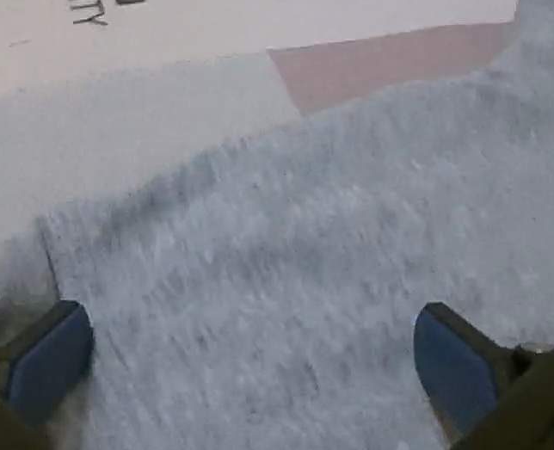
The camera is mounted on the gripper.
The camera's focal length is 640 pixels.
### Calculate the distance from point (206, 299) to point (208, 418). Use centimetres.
Roughly 2.8 cm.

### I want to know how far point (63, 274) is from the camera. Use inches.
It's about 5.7 in away.

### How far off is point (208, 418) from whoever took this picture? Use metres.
Somewhere near 0.135 m.

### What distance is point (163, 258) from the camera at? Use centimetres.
I'd say 15.0 cm.

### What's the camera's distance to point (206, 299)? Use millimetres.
Approximately 146 mm.

